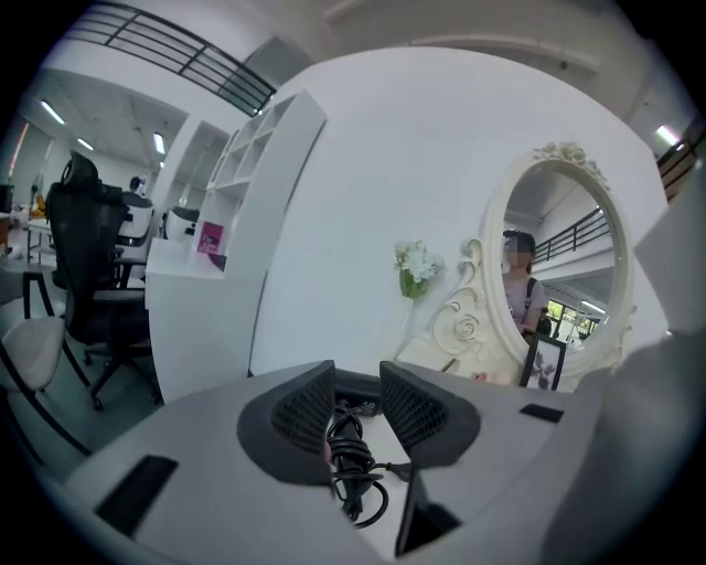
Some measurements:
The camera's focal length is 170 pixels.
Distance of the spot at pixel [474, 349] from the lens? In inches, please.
The camera is 14 inches from the spot at pixel [474, 349].
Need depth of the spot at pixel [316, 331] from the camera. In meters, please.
Close to 0.67 meters.
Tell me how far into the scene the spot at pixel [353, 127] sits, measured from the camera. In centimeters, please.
I'd say 71 centimeters.
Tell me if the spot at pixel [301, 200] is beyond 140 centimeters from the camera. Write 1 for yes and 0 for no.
0
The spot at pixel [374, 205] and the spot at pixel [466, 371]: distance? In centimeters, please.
Somewhere around 61 centimeters.
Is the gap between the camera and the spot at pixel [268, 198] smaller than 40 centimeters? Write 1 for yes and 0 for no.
0
